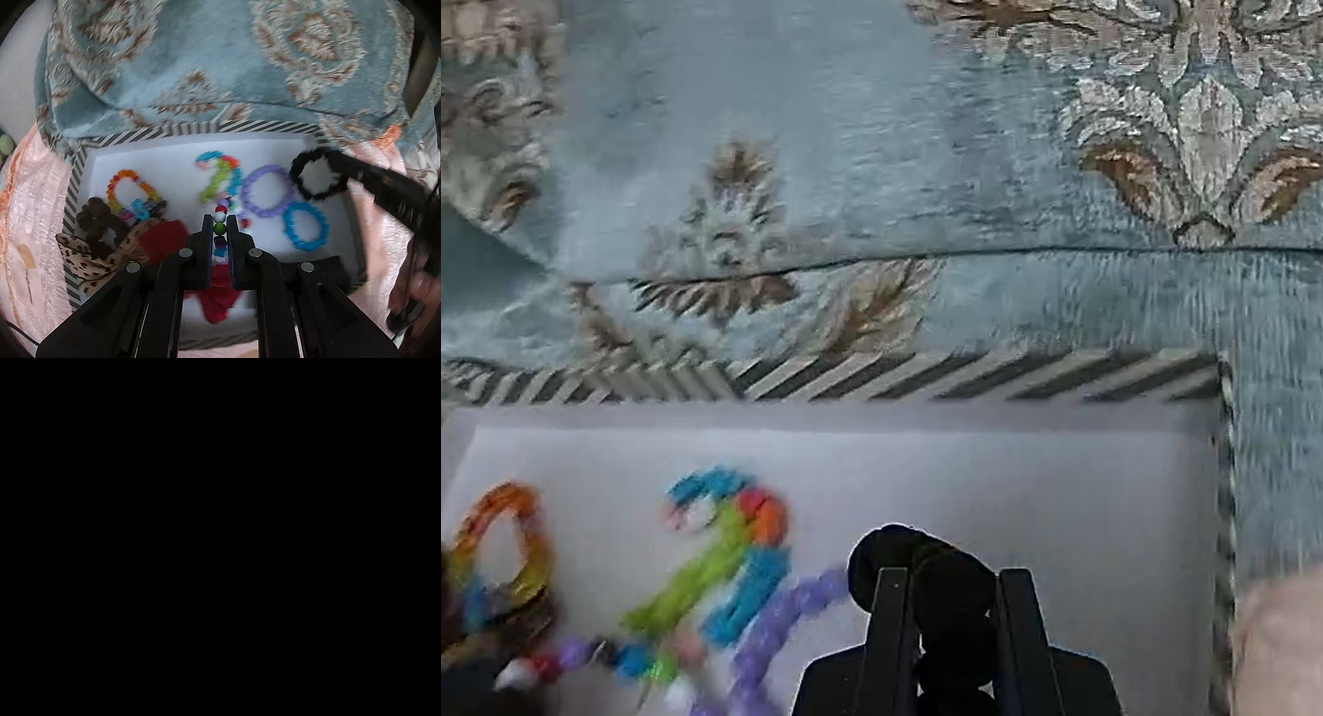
Straight-line distance, point 1183,164 to the black scrunchie located at 938,638: 14.6 centimetres.
Straight-line distance, point 1031,683 to point 477,702: 13.4 centimetres.
Straight-line distance, point 1196,309 to point 1161,413: 3.7 centimetres.
Straight-line distance, point 732,172 to point 605,55: 7.2 centimetres.
Relative to the camera, the black scrunchie located at 938,638 sits at a depth of 11.7 centimetres.
The estimated depth of point 1161,413 from the camera is 19.1 centimetres.
The distance from the camera to point 477,702 is 14.6 centimetres.
Of point 1196,309 and point 732,172, nearest the camera position is point 1196,309.
